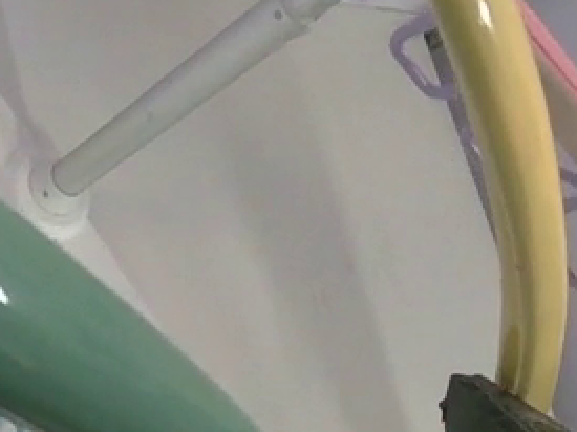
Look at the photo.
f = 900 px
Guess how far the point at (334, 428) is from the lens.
The point at (334, 428) sits about 71.4 cm away.
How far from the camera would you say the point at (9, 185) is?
Approximately 56.0 cm.
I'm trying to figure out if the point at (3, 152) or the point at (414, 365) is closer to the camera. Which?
Looks like the point at (3, 152).
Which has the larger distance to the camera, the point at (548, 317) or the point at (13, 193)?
The point at (13, 193) is further away.
